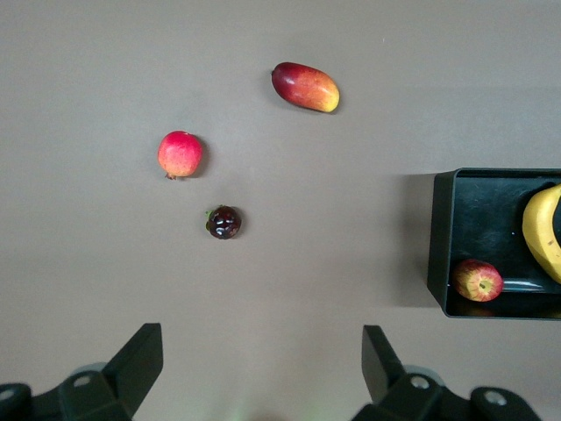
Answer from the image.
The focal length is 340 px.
The dark fruit at (224, 221) is positioned to the gripper's left.
By my estimate, the dark fruit at (224, 221) is sixty centimetres from the camera.
Looking through the wrist camera, the vertical separation between the gripper's forward line and the dark fruit at (224, 221) is one centimetre up.
